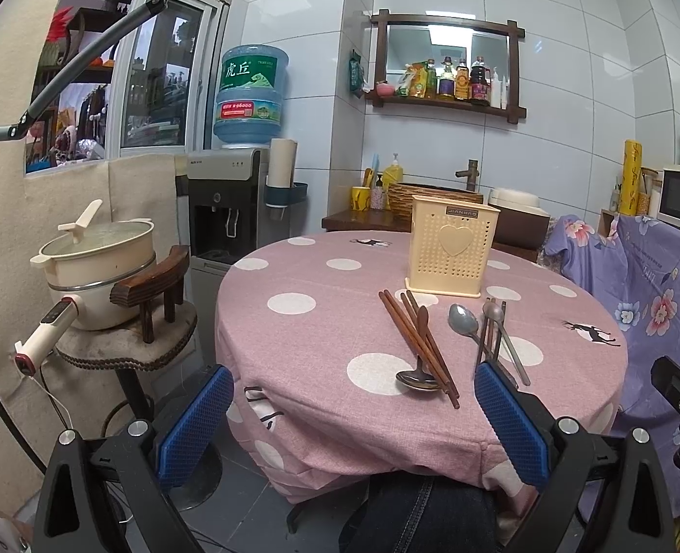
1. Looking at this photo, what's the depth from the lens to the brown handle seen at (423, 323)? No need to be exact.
14 inches
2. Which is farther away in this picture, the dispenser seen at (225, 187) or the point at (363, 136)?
The point at (363, 136)
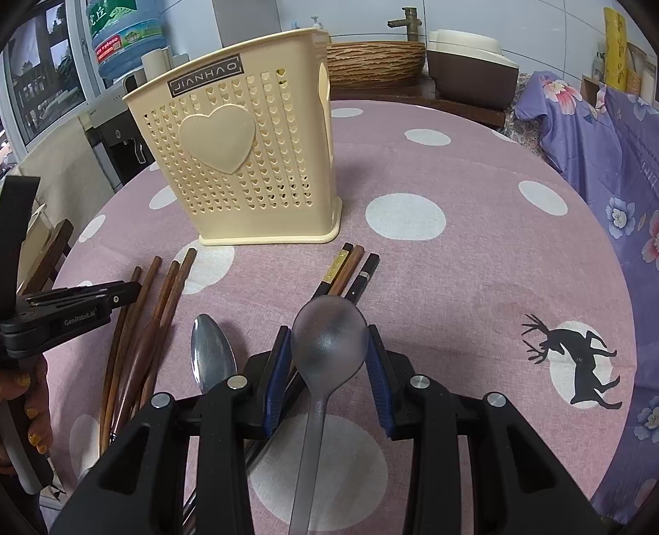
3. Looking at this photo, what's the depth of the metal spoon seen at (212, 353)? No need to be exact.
5 inches
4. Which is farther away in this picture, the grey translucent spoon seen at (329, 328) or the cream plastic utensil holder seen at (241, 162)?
The cream plastic utensil holder
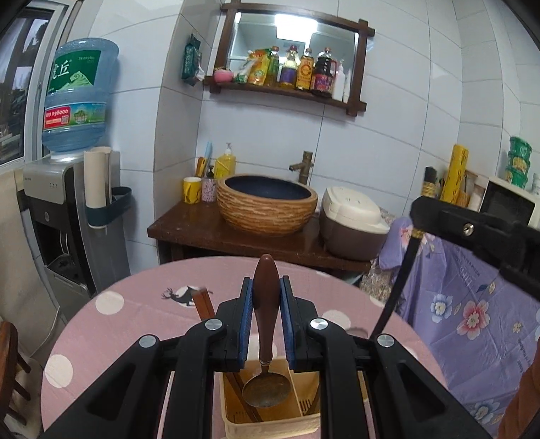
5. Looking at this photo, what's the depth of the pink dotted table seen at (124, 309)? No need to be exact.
14 inches
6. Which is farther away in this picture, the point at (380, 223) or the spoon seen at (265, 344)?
The point at (380, 223)
